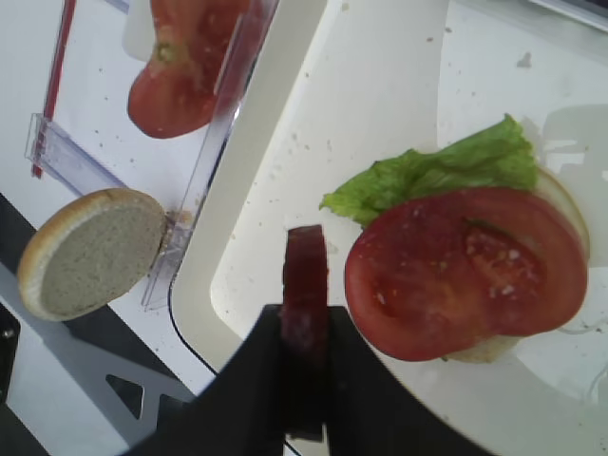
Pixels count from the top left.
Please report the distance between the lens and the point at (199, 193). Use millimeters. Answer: 248 millimeters
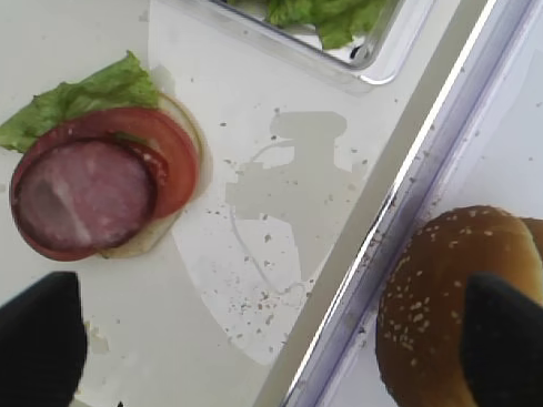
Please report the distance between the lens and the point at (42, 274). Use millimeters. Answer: 299 millimeters
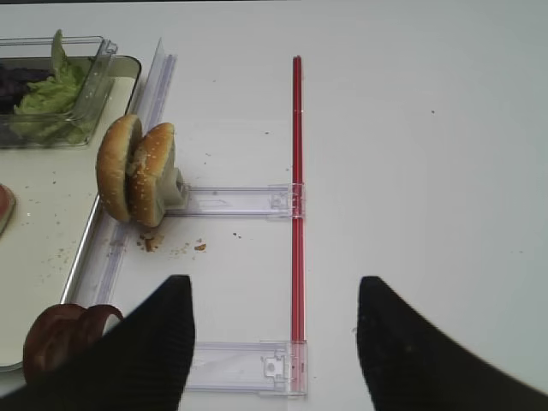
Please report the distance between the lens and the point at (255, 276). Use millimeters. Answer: 365 millimeters
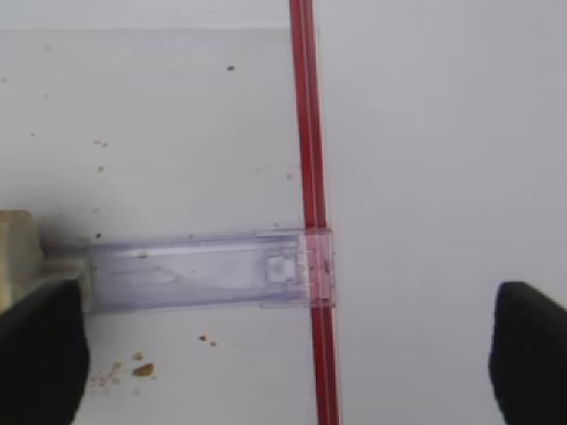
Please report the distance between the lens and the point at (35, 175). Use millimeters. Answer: 279 millimeters
